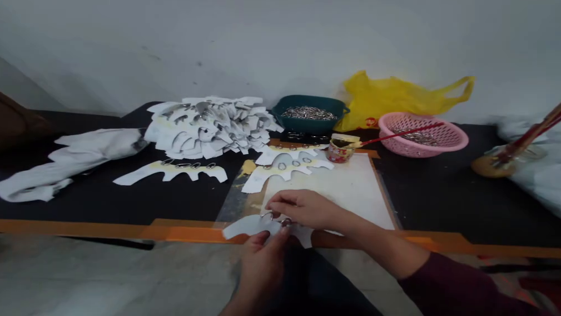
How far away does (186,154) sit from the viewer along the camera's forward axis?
1.525ft

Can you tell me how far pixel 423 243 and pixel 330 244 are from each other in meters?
0.177

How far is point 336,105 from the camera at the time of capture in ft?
2.105

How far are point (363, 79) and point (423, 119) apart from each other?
264 millimetres

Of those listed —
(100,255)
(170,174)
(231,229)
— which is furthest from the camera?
(100,255)

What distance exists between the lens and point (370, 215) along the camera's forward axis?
329 mm

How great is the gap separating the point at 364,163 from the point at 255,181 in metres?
0.295

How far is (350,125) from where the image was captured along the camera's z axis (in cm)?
55.2

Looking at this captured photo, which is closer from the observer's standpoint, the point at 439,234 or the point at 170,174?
the point at 439,234

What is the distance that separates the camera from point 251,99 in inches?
22.57

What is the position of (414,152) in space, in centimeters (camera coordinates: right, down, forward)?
(36.2, -2.1, 43.2)

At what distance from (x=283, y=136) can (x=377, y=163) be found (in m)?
0.301

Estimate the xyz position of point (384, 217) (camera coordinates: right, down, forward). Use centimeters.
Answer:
(21.4, 16.3, 32.2)

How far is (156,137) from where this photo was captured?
470 millimetres

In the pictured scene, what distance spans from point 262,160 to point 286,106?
0.974ft

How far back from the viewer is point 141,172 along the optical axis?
43.5 centimetres

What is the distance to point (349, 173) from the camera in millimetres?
421

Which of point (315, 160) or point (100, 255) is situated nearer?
point (315, 160)

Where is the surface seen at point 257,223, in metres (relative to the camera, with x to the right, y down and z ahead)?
(-0.034, 0.133, 0.259)

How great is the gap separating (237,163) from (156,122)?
0.240m

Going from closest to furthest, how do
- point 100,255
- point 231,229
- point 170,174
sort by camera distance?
point 231,229, point 170,174, point 100,255

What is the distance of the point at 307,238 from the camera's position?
0.881 ft
